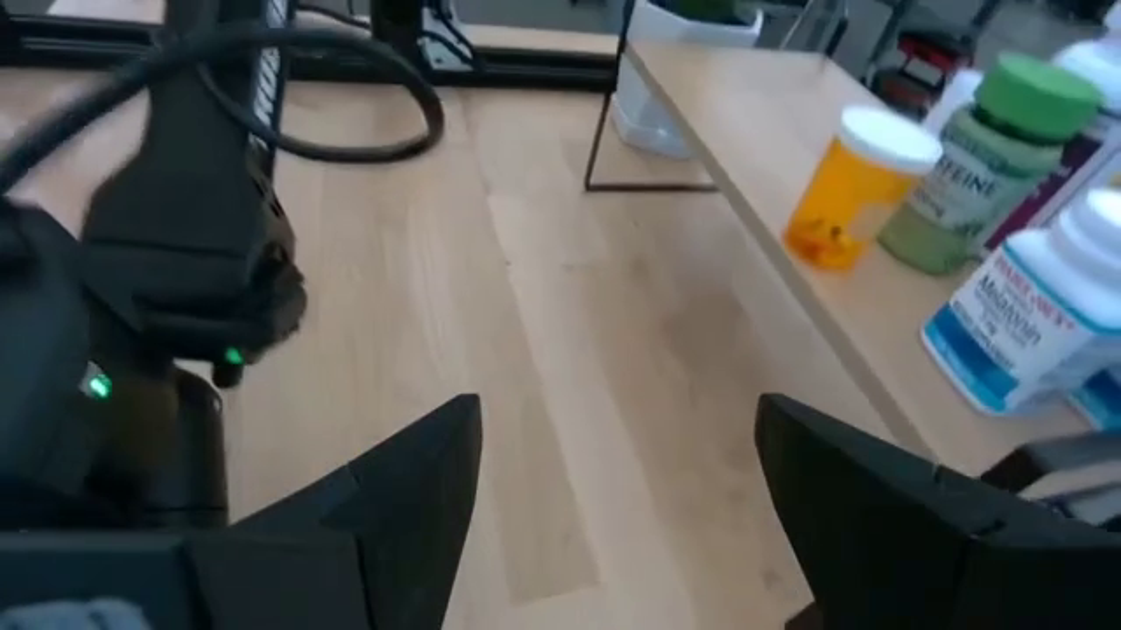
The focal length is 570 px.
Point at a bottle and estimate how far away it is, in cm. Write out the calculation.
Pixel: (1006, 133)
Edges: (943, 129), (1025, 197)
Span in the image = sqrt((1025 - 943)^2 + (197 - 129)^2) = 107 px
Real span: about 4.8 cm
Depth = focal length * real span / span in the image = 570 * 4.8 / 107 = 25.6 cm
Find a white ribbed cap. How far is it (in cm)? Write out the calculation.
Pixel: (881, 137)
Edges: (844, 117), (936, 163)
Span in the image = sqrt((936 - 844)^2 + (163 - 117)^2) = 103 px
Real span: about 4.2 cm
Depth = focal length * real span / span in the image = 570 * 4.2 / 103 = 23.2 cm
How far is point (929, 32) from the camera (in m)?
3.13
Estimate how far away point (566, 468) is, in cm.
34.6
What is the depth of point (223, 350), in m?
0.20
